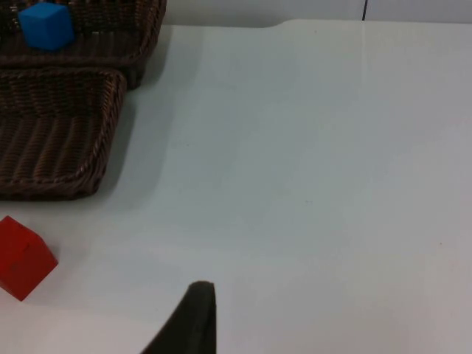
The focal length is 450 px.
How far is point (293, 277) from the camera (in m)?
0.43
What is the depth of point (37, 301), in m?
0.43
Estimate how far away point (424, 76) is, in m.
0.62
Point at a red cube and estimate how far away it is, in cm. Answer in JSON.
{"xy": [26, 259], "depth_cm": 41.7}
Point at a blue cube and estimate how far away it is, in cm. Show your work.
Pixel: (46, 23)
Opposite edges: (23, 34), (70, 18)
Apparent span = sqrt((70 - 23)**2 + (34 - 18)**2) = 50 px
Actual span ~ 7.2 cm
Distance from the camera = focal length * actual span / apparent span = 450 * 7.2 / 50 = 64.8 cm
